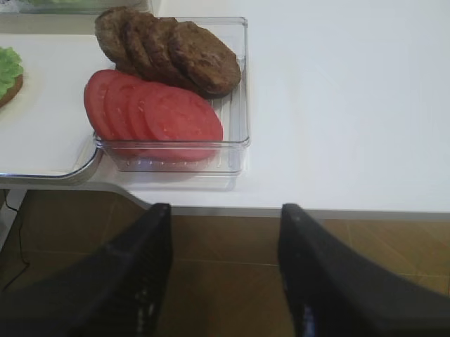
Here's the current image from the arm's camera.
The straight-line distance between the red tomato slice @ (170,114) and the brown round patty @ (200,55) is 8.4 centimetres.
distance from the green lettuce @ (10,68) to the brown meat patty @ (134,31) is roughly 15.8 centimetres
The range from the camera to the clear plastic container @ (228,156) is 33.7 centimetres.
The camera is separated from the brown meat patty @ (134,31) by 34.4 centimetres.
